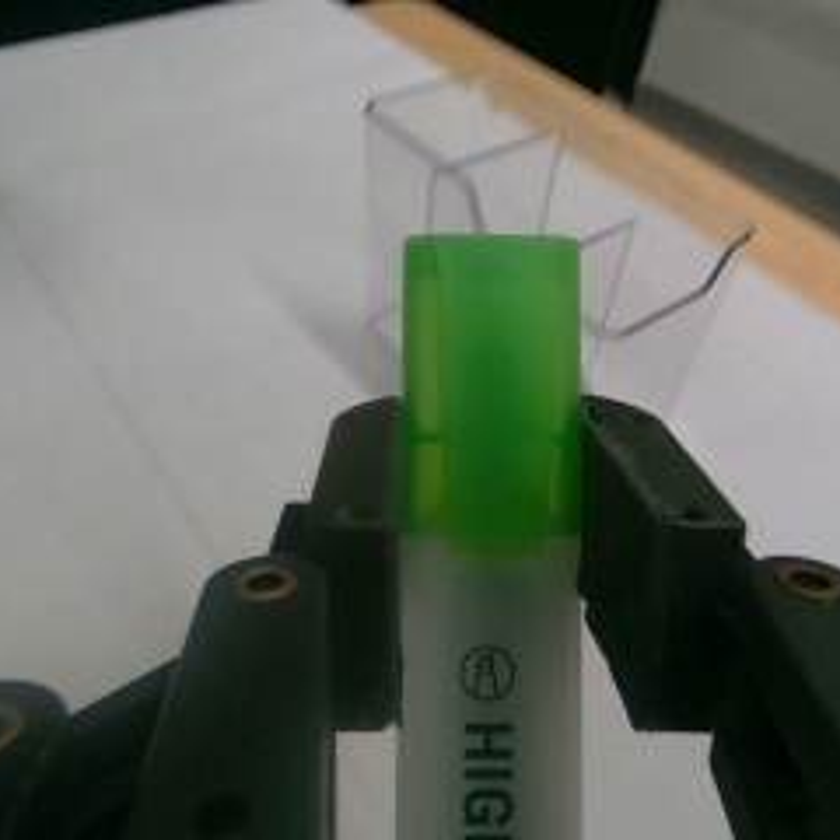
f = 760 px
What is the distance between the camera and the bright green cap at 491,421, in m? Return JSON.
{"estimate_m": 0.092}
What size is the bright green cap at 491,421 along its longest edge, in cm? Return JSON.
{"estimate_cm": 3.9}
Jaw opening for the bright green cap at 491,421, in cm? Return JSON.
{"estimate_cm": 2.1}
